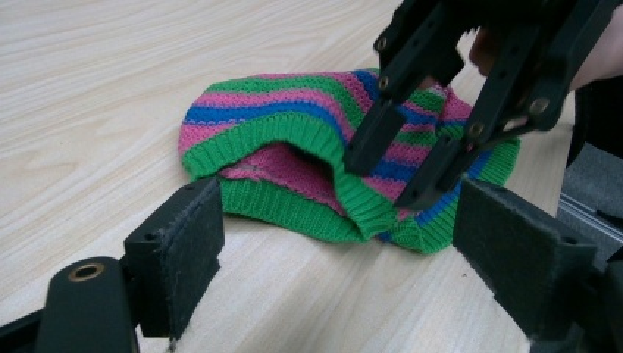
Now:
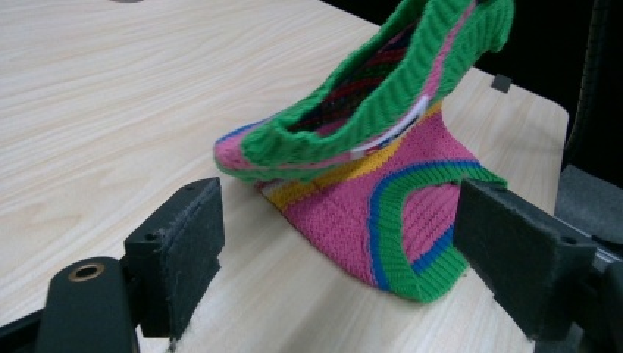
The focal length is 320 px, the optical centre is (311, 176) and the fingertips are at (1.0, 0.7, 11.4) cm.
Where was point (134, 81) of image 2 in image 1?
[130, 34]
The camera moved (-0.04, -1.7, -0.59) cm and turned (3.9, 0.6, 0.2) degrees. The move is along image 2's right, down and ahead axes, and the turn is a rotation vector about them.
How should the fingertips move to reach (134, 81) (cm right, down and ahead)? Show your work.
In image 1: (130, 34)
Lens distortion: small
Without the rotation = (130, 34) rotated by (-3.9, -0.6, -0.2) degrees = (130, 59)
Shift in y = 59 - 81 = -22 px
Pixels from centre = 59 - 176 = -117 px
Depth = (focal length × move down - pixels from centre × move ahead) / shift = (320 × (-1.7) - (-117) × (-0.59)) / (-22) = (-544 - 69.03) / (-22) = -613.03 / (-22) = 27.9 cm
Right of the camera ≈ -15.6 cm
Down from the camera ≈ -8.4 cm
From the fingertips = (right, down, depth) - fingertips = (-15.6, -8.4, 27.9) - (1.0, 0.7, 11.4) = (-16.6, -9.1, 16.5) cm
Would the fingertips close on that exact spot? no
